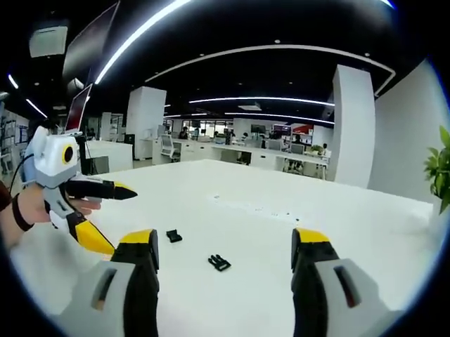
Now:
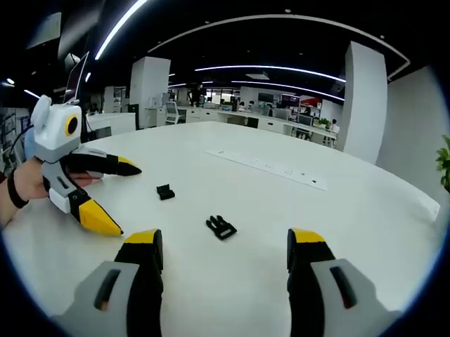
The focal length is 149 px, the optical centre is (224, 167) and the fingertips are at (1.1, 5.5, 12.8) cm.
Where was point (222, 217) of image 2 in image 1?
[220, 256]
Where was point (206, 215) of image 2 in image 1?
[208, 254]
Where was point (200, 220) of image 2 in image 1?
[202, 258]
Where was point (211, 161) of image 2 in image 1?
[207, 207]
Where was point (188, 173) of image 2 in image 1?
[189, 218]
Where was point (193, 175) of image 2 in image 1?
[193, 221]
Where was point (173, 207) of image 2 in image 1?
[181, 248]
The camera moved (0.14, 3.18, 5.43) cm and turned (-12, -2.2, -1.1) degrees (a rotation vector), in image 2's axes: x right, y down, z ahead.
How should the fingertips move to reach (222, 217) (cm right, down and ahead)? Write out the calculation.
In image 1: (220, 256)
Lens distortion: too large to triangulate
Depth ≈ 15.5 cm
Right of the camera ≈ -0.2 cm
Down from the camera ≈ 5.5 cm
Offset = (right, down, depth) - fingertips = (-0.2, 5.5, 15.5) - (1.1, 5.5, 12.8) = (-1.3, 0.0, 2.7) cm
Would the fingertips close on that exact spot? no
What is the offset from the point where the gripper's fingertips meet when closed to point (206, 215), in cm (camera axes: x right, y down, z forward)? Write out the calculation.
In image 1: (208, 254)
Lens distortion: too large to triangulate
Depth ≈ 16.0 cm
Right of the camera ≈ -2.0 cm
Down from the camera ≈ 5.3 cm
Offset = (right, down, depth) - fingertips = (-2.0, 5.3, 16.0) - (1.1, 5.5, 12.8) = (-3.1, -0.2, 3.2) cm
Would the fingertips close on that exact spot? no
